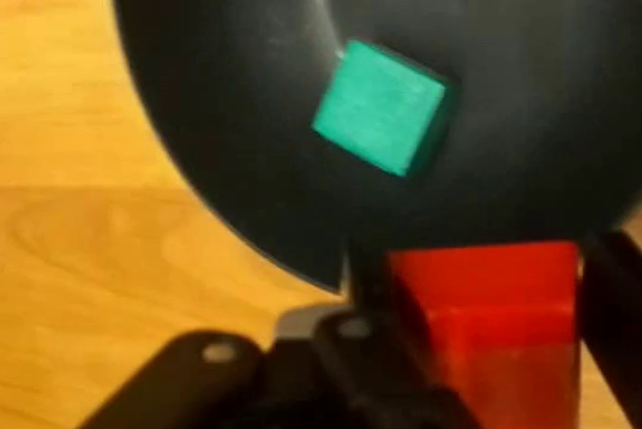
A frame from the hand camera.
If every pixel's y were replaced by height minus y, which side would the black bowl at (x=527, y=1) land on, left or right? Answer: Right.
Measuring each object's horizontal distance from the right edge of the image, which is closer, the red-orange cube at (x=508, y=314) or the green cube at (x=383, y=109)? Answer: The red-orange cube.
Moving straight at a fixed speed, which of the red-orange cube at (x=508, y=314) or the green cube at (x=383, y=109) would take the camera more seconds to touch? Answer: The green cube.
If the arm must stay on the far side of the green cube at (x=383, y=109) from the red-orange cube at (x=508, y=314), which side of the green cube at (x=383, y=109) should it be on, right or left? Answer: Left.
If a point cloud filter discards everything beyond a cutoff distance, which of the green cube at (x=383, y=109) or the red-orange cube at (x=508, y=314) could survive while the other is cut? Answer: The red-orange cube.
